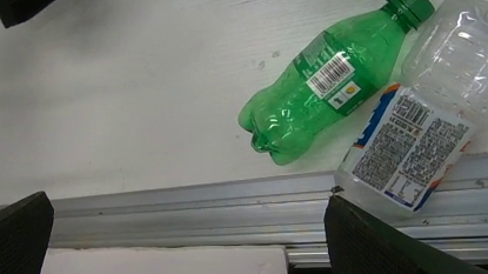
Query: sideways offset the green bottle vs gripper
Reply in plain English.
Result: Around 0.103 metres right.
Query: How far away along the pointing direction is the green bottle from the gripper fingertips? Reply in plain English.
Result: It's 0.166 metres.
